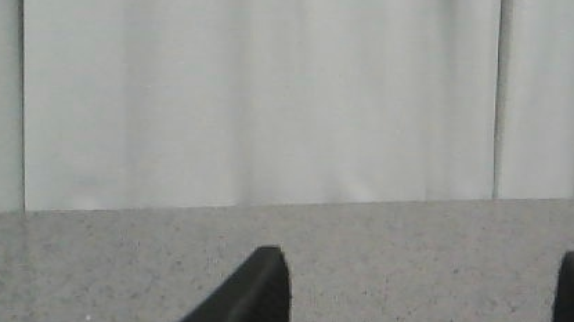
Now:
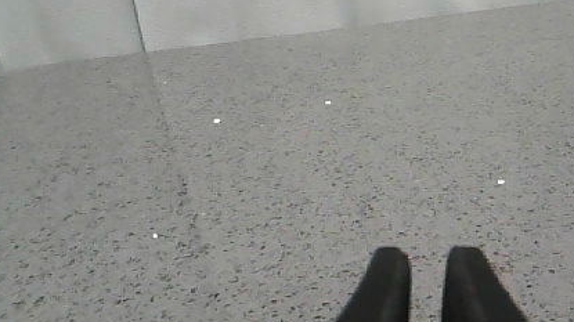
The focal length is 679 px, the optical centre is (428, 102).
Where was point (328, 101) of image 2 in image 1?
hidden
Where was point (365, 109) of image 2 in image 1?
hidden
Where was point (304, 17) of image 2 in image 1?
[198, 191]
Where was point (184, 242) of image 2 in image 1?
out of view
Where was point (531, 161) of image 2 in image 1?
out of view
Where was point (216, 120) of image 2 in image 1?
[86, 317]
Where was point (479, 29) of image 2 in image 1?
[367, 226]
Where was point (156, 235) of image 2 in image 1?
out of view
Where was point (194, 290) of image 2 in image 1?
out of view
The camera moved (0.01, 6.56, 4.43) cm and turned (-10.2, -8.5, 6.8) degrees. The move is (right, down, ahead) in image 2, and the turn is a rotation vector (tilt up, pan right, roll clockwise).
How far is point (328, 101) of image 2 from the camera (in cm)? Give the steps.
Same point in image 1: hidden, so can't triangulate
Depth ≈ 46.9 cm
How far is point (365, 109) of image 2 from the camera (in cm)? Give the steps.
Same point in image 1: hidden, so can't triangulate
Depth ≈ 44.9 cm
